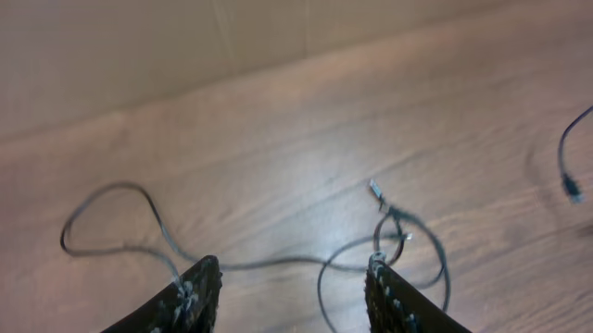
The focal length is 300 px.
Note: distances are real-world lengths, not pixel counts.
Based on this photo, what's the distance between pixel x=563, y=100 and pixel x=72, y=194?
35.7 inches

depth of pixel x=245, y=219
19.7 inches

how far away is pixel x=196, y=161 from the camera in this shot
21.1 inches

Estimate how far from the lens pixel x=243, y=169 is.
20.8 inches

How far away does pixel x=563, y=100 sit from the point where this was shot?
21.8 inches

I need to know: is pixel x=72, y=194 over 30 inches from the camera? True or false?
False

